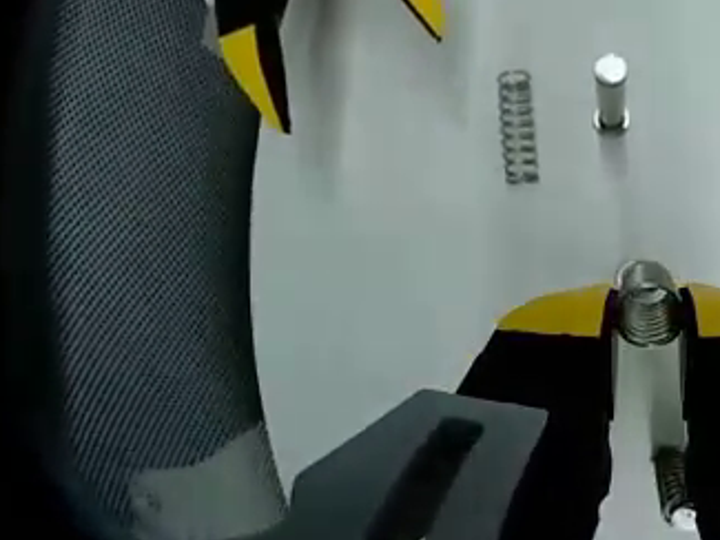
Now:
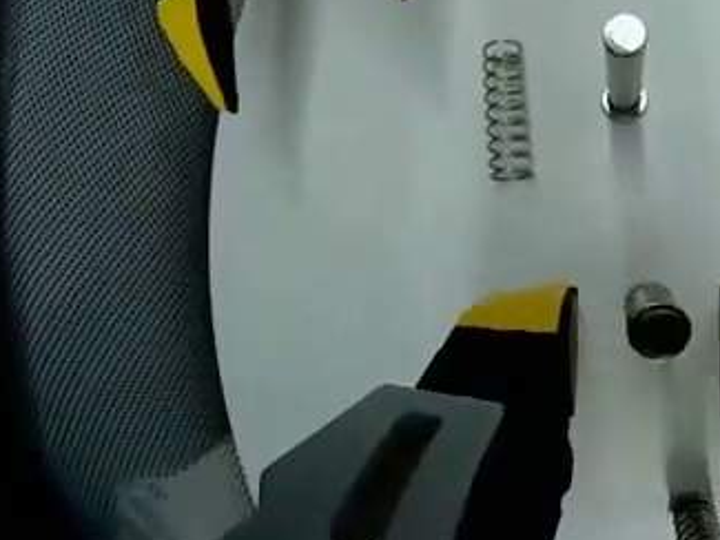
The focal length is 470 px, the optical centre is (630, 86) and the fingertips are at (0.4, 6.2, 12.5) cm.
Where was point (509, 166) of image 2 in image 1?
[520, 171]
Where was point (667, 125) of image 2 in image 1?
[649, 138]
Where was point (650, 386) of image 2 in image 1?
[635, 360]
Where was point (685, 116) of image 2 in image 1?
[666, 130]
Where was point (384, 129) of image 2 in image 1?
[414, 143]
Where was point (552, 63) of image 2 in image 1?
[555, 85]
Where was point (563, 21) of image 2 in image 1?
[566, 47]
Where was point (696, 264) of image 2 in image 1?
[672, 255]
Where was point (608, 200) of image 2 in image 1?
[598, 200]
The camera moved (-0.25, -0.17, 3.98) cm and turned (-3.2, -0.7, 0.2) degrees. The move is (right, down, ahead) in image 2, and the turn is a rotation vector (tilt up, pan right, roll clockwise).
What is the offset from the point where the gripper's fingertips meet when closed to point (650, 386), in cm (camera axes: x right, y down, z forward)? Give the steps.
In image 1: (635, 360)
Lens distortion: too large to triangulate
Depth: about 14.0 cm
Right of the camera: about 0.7 cm
Down from the camera: about 10.5 cm
Offset = (right, down, depth) - fingertips = (0.7, 10.5, 14.0) - (0.4, 6.2, 12.5) = (0.3, 4.3, 1.5) cm
If I closed now, would that point be between the fingertips? no
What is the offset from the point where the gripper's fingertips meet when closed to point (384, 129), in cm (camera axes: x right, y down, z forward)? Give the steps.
In image 1: (414, 143)
Lens distortion: too large to triangulate
Depth: about 17.2 cm
Right of the camera: about -10.0 cm
Down from the camera: about 1.8 cm
Offset = (right, down, depth) - fingertips = (-10.0, 1.8, 17.2) - (0.4, 6.2, 12.5) = (-10.4, -4.4, 4.7) cm
If I closed now, would that point be between the fingertips? no
